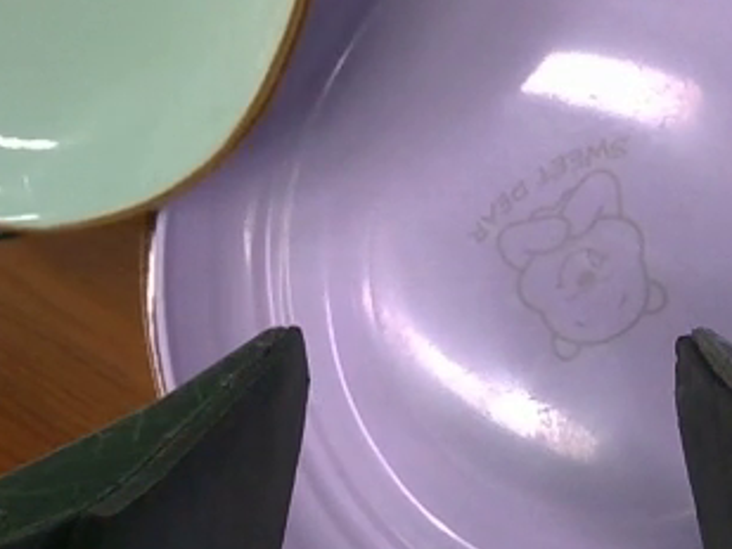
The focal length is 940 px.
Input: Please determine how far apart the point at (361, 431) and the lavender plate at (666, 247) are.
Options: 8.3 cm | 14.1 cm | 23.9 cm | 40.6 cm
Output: 8.3 cm
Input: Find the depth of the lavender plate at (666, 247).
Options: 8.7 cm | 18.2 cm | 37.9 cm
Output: 18.2 cm
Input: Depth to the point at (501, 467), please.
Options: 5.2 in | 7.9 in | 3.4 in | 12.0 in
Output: 7.9 in
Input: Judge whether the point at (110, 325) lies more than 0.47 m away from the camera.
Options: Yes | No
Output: No
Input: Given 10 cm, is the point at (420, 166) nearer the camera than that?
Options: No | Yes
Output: No
